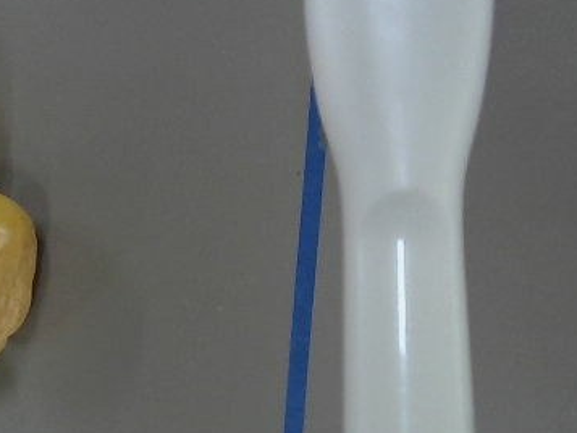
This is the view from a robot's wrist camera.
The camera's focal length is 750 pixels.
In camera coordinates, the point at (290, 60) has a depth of 36.1 centimetres.
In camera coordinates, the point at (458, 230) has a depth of 13.9 centimetres.
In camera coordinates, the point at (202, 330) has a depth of 38.2 centimetres.
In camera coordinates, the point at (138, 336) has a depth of 39.5 centimetres.
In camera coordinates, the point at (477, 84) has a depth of 14.4 centimetres.
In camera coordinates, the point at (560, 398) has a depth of 32.0 centimetres.
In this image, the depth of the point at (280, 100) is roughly 36.3 centimetres.
